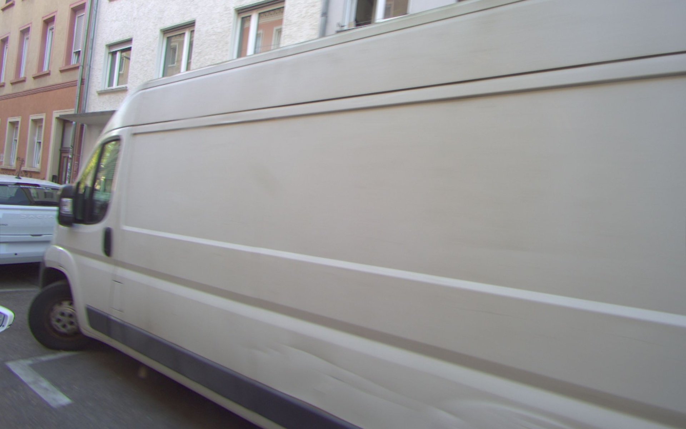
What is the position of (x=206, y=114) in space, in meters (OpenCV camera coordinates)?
(-0.86, -0.65, 2.19)

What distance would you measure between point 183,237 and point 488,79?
1910 mm

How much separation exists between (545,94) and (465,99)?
0.23 metres

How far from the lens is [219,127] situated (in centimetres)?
214

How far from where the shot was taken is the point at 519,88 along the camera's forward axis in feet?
4.15

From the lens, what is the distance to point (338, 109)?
1.54 metres

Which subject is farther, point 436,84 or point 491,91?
point 436,84

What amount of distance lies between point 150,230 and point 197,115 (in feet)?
2.75

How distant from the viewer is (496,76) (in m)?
1.08

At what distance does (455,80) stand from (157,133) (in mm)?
2131

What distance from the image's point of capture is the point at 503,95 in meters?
1.30

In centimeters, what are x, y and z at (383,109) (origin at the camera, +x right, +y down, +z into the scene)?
(14, -41, 130)

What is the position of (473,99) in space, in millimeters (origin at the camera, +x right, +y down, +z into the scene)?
(412, -381, 1125)

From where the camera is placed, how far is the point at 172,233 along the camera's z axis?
2295mm

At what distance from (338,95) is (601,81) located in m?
0.96

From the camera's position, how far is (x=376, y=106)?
52.6 inches

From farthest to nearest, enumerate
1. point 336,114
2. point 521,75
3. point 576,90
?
point 336,114 > point 576,90 > point 521,75

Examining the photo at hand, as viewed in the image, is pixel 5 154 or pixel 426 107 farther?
pixel 5 154

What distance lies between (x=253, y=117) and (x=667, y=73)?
174cm

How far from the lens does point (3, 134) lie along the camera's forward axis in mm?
14325

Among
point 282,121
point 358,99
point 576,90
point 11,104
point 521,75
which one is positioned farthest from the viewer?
point 11,104

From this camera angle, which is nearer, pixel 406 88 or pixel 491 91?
pixel 491 91

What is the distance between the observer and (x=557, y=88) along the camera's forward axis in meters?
1.00
